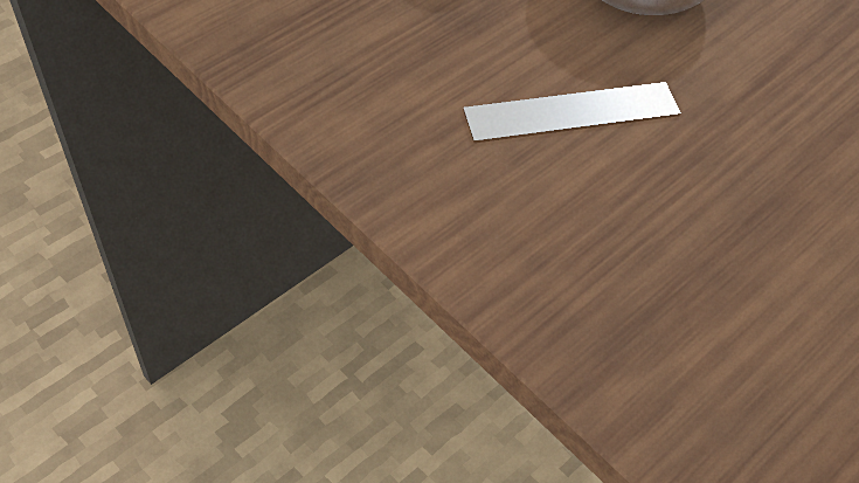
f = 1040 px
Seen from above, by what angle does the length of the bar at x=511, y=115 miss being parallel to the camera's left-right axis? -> ~13°
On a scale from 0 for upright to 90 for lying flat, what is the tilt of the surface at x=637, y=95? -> ~90°
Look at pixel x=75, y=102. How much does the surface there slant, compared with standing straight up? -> ~0°
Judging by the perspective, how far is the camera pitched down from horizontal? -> ~54°
